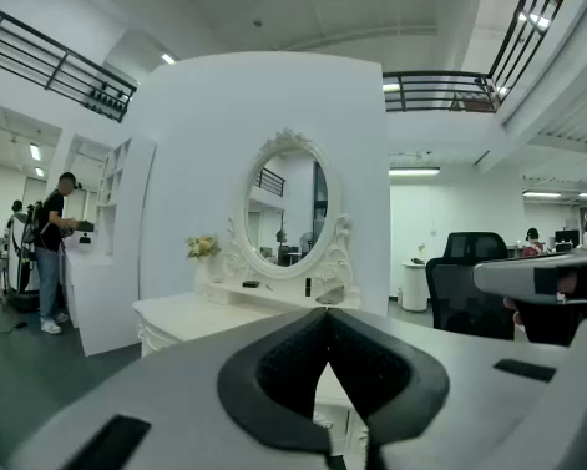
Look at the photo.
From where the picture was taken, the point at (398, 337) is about 0.068m away.
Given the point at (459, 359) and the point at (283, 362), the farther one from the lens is the point at (283, 362).
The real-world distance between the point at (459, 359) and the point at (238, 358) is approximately 0.079m.
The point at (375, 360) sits 0.066m from the camera.
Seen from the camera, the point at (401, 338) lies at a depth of 0.066m.
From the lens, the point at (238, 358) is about 0.064m away.
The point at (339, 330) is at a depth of 0.094m.
